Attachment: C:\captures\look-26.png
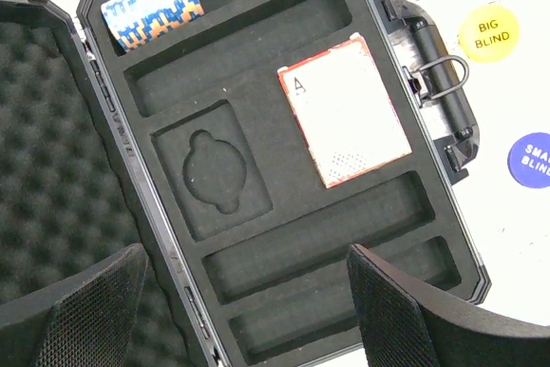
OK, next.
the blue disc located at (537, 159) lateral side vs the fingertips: Right
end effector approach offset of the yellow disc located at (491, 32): 23.3 cm
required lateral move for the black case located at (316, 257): Right
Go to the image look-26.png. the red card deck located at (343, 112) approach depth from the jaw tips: 13.8 cm
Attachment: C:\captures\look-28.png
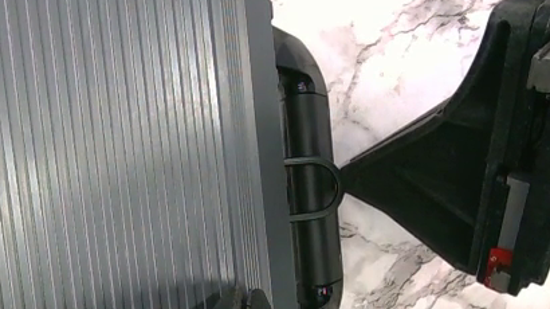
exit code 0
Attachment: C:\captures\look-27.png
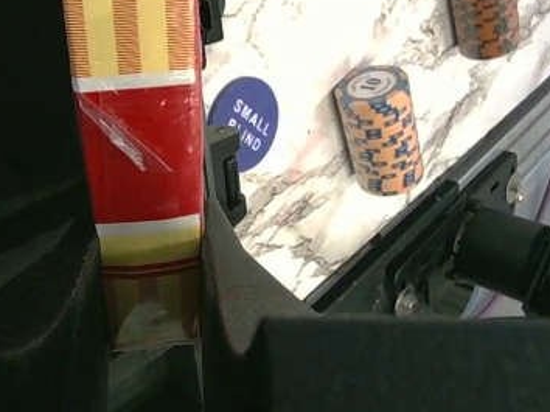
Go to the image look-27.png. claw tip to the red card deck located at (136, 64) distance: 5.8 cm
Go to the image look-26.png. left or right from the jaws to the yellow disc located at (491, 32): Right
